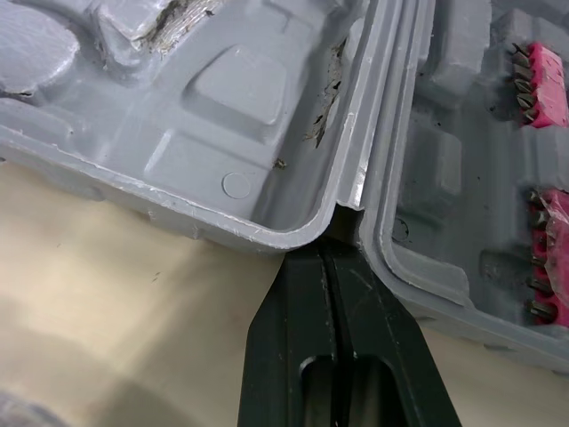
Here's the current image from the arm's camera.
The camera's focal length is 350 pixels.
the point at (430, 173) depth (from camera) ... 113 mm.
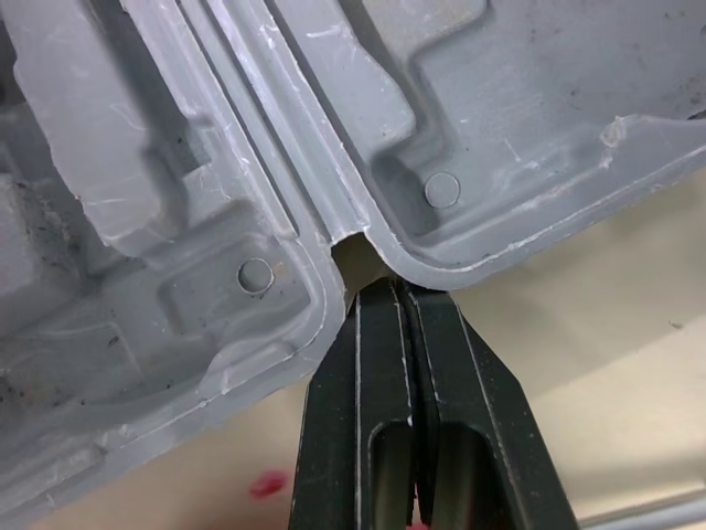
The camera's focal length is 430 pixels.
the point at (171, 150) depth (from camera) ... 104 mm.
